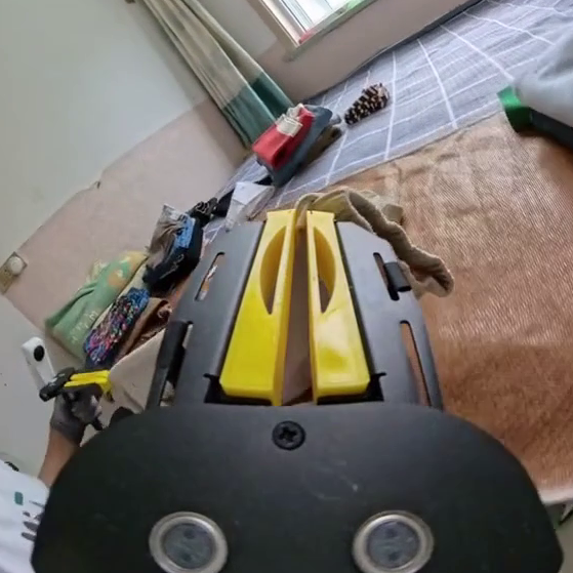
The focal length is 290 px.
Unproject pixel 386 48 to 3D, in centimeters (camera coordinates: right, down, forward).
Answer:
(75.0, -175.7, 161.1)

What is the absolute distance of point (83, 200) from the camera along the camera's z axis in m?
1.57

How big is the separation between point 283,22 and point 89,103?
167.1cm

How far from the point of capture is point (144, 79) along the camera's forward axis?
5.992 feet

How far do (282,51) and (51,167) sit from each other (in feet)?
6.50

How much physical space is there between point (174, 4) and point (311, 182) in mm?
2347

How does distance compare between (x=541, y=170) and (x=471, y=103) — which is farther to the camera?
(x=471, y=103)

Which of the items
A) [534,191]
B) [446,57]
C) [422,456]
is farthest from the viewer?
[446,57]

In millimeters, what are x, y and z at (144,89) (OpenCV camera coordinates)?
(-1200, -1501, 1835)

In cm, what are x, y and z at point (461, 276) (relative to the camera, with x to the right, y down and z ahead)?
(26.6, -0.6, 39.7)

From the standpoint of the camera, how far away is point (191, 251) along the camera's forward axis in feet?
4.13

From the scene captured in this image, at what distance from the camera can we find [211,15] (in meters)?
1.68

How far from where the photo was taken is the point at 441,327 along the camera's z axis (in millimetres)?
377

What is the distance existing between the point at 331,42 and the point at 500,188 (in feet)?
7.13

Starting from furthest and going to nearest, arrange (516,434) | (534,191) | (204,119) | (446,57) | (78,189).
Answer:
(204,119) → (78,189) → (446,57) → (534,191) → (516,434)

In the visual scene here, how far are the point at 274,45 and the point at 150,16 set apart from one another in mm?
1329

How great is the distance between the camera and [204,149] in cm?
218.0

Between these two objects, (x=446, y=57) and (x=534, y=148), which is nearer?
(x=534, y=148)

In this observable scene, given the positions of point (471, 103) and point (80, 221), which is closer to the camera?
point (471, 103)

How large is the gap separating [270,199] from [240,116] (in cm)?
158.3

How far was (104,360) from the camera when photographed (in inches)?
37.52

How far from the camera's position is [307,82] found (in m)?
2.04

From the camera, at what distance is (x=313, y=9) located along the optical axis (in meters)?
1.72
